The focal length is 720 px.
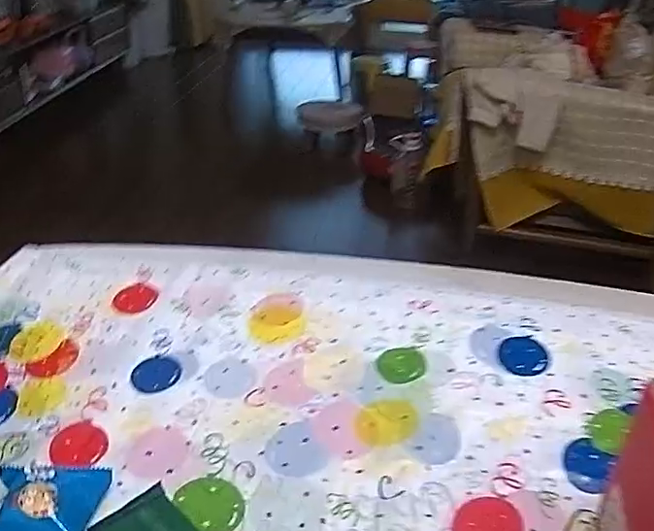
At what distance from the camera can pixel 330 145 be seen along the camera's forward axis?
310.5 cm

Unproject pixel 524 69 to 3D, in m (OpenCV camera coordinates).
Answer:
(0.578, -0.580, 2.008)

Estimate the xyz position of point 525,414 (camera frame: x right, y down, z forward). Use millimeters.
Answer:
(139, 99, 482)

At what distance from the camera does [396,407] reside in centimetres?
48.7

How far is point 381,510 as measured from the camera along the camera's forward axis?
1.328 ft

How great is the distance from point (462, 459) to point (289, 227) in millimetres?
1980

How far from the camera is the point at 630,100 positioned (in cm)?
187.1

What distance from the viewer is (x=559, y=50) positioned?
2.132 metres

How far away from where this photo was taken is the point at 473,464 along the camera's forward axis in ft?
1.439

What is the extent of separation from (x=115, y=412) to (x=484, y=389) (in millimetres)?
260

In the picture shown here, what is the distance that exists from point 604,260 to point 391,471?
6.160 feet

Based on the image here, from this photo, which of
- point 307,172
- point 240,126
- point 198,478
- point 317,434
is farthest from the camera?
point 240,126

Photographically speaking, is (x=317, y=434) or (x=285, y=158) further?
(x=285, y=158)

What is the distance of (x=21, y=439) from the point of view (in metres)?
0.445

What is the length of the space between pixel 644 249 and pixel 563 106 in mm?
509

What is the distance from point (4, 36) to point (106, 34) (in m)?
0.922

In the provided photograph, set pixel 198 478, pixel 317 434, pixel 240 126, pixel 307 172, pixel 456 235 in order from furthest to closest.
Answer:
pixel 240 126 → pixel 307 172 → pixel 456 235 → pixel 317 434 → pixel 198 478

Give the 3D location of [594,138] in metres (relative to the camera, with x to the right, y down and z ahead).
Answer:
(0.743, -0.371, 1.905)

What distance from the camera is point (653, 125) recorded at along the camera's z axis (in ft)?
6.044

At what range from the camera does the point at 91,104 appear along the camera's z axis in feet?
12.280

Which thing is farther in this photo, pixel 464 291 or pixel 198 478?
pixel 464 291

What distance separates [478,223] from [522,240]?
16.3cm

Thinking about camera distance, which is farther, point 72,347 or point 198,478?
point 72,347
